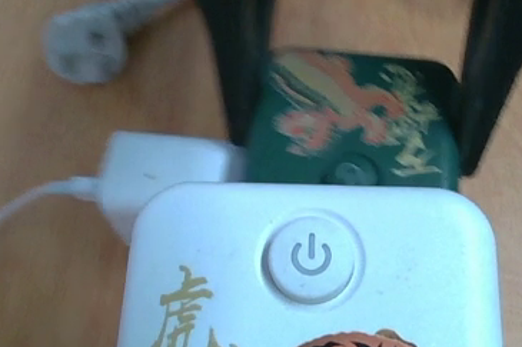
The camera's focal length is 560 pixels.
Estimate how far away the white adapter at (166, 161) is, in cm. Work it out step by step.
True size ~ 3.6 cm
Opposite edges: (97, 200), (207, 140)
Apparent size = sqrt((207 - 97)**2 + (200 - 140)**2) = 125 px
Depth = focal length * true size / apparent size = 560 * 3.6 / 125 = 16.1 cm
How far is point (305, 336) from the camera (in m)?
0.079
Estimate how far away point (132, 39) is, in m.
0.276
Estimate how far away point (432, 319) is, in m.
0.080
